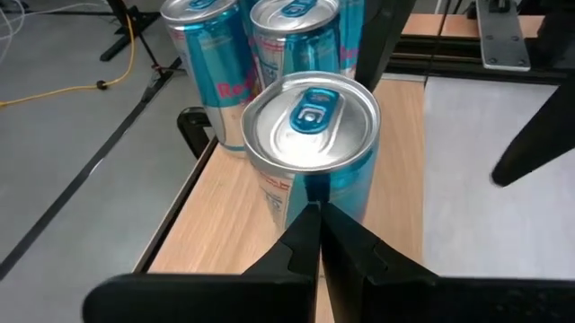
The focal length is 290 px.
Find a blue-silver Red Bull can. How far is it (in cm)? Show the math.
Position in the image: (310, 120)
Edges: (248, 156), (377, 141)
Size in pixels = sqrt((377 - 248)^2 + (156 - 141)^2) = 130 px
Physical size ≈ 4.6 cm
Depth = focal length * physical size / size in pixels = 290 * 4.6 / 130 = 10.3 cm
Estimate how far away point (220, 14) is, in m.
0.181
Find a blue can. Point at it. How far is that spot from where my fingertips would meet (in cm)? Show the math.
Where the fingertips would meet: pixel (317, 215), depth ≈ 11.0 cm
Blue can: pixel (296, 23), depth ≈ 15.7 cm
Ahead = object depth - fingertip depth = 15.7 - 11.0 = 4.7 cm
Right of the fingertips ≈ -0.6 cm
Down from the fingertips ≈ -9.5 cm
Distance = sqrt(ahead^2 + right^2 + down^2) = sqrt(4.7^2 + (-0.6)^2 + (-9.5)^2) = 10.6 cm
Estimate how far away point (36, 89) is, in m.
2.098
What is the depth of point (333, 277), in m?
0.081
